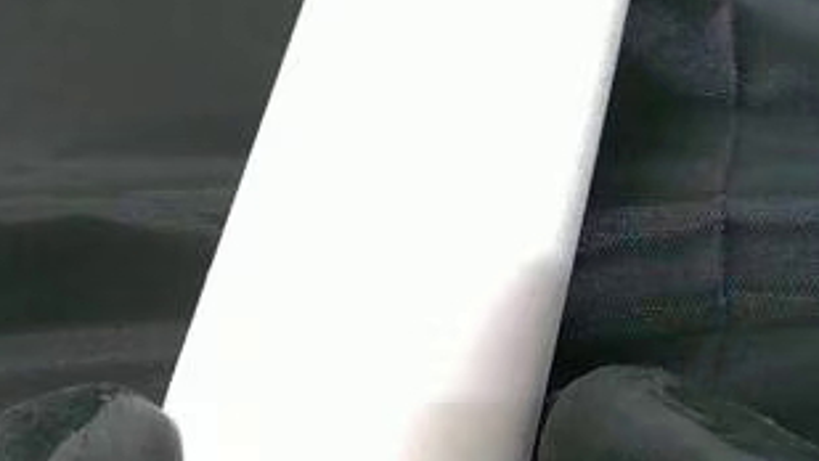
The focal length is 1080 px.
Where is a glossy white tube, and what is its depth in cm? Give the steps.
Location: (356, 388)
Edge pixels: (193, 324), (539, 393)
Apparent size = sqrt((539 - 193)**2 + (393 - 324)**2) = 353 px
Physical size ~ 3.6 cm
Distance from the camera = focal length * physical size / apparent size = 1080 * 3.6 / 353 = 11.0 cm
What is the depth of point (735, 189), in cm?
11.4
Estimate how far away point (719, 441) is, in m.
0.075
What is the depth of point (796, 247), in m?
0.108
